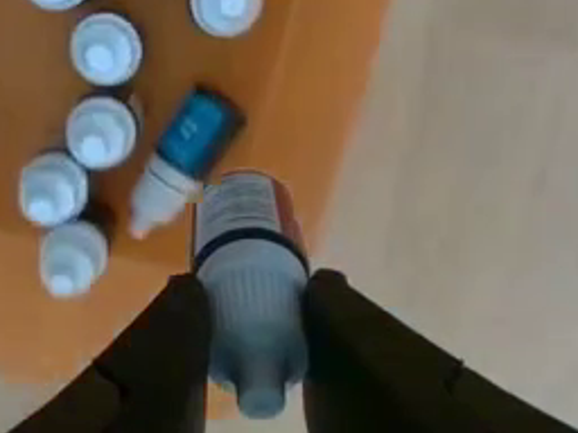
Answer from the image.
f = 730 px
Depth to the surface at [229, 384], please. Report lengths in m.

Approximately 0.095 metres.

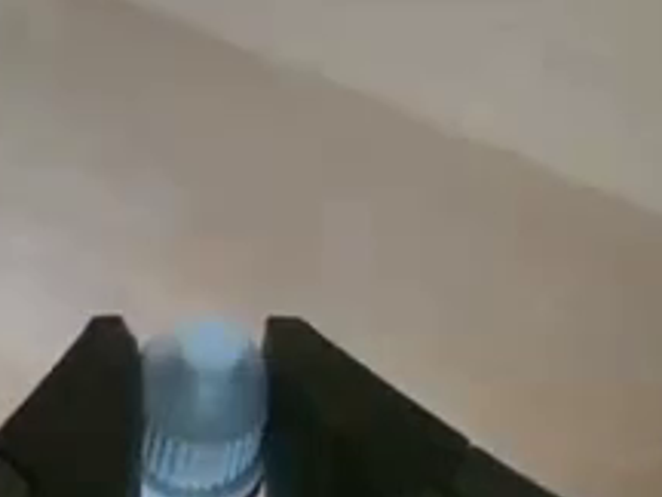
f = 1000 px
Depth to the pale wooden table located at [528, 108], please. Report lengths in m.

Approximately 0.179 metres.

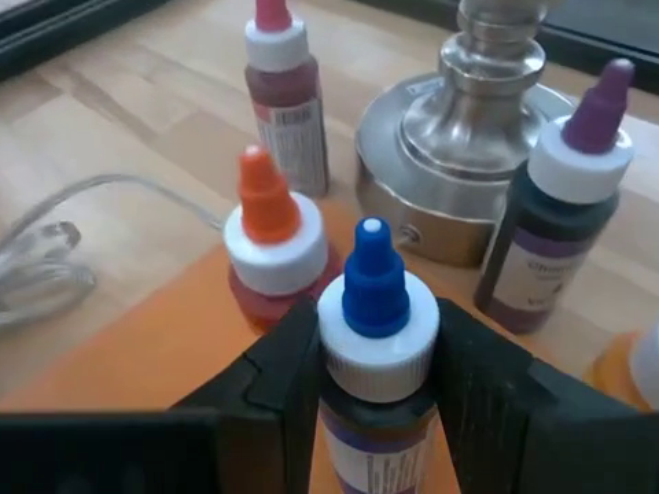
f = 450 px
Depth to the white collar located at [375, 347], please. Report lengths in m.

Approximately 0.089 metres.

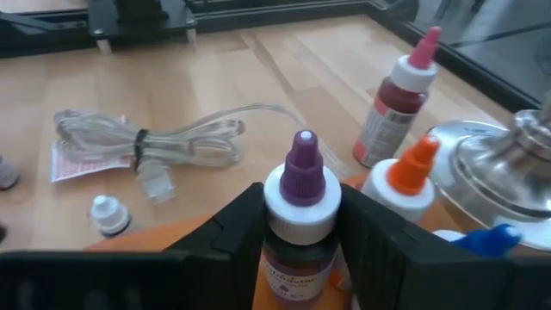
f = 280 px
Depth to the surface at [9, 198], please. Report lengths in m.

Approximately 0.202 metres.

